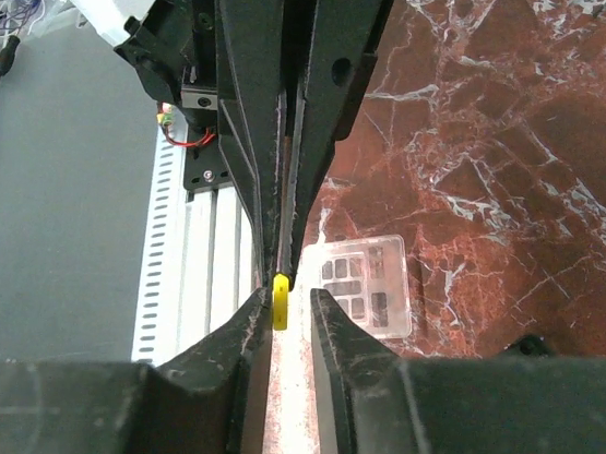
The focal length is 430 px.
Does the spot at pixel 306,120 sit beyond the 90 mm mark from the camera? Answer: Yep.
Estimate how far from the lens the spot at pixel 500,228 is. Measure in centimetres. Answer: 34.7 cm.
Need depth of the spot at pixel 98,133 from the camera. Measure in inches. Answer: 22.3 in.
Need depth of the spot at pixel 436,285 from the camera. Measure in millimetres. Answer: 346 mm.
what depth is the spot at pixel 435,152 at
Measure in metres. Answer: 0.393 m.
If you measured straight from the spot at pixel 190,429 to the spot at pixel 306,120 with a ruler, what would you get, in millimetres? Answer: 114 mm.
